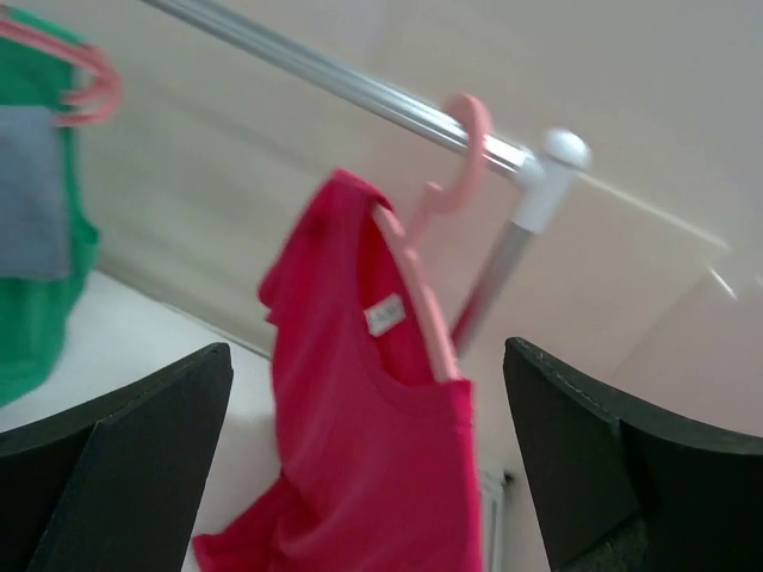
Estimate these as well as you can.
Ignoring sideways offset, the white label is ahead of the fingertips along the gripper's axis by 13 centimetres.
